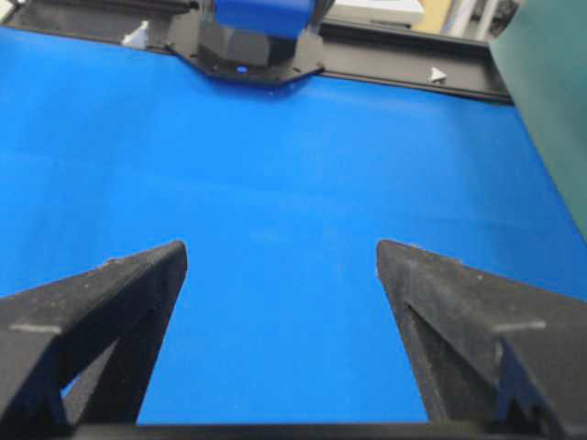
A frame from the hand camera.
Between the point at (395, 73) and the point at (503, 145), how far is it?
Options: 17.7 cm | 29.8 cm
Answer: 17.7 cm
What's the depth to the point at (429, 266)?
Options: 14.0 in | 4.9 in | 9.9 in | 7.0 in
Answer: 4.9 in
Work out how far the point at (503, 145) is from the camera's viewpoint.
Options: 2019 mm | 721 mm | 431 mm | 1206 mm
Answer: 721 mm
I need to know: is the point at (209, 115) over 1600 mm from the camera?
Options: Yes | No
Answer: No
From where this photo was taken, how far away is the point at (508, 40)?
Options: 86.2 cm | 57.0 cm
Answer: 86.2 cm
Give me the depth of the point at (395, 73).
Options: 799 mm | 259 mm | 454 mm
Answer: 799 mm
